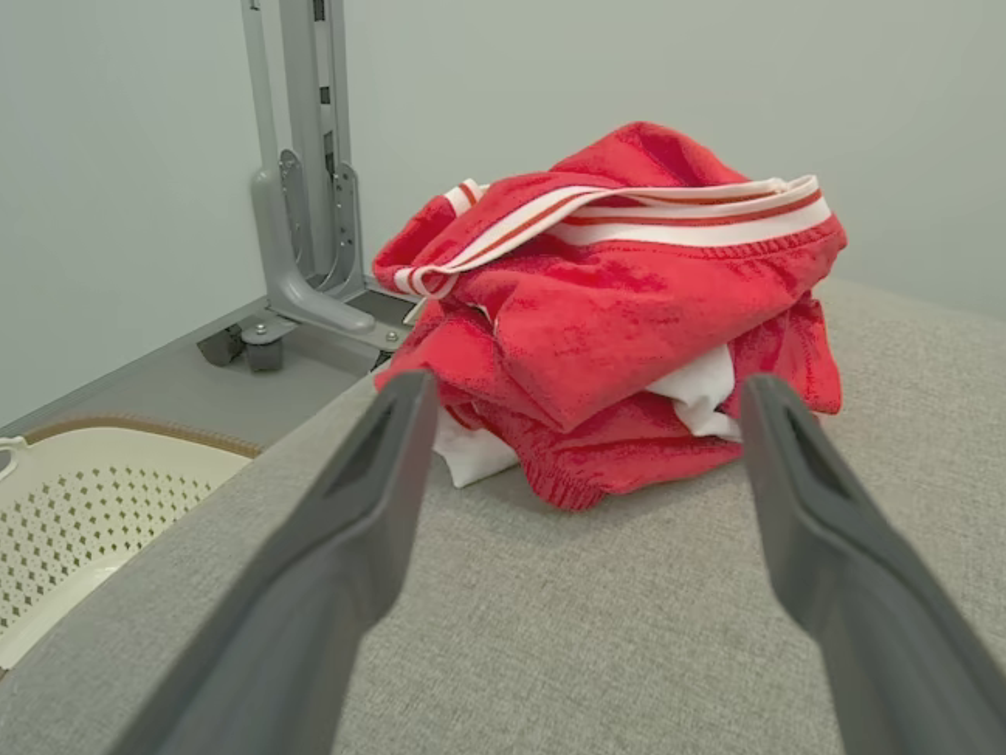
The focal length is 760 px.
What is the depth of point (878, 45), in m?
0.707
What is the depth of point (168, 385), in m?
0.963
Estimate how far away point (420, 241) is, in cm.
30.8
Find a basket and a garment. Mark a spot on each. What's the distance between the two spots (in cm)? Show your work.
Basket: pixel (24, 546), depth ≈ 65.8 cm
Garment: pixel (620, 312), depth ≈ 25.3 cm
Offset across the image ≈ 52.4 cm
Depth offset = 65.8 − 25.3 = 40.5 cm
Total distance = √(offset across the image² + depth offset²) = √(52.4² + 40.5²) = 66.2 cm
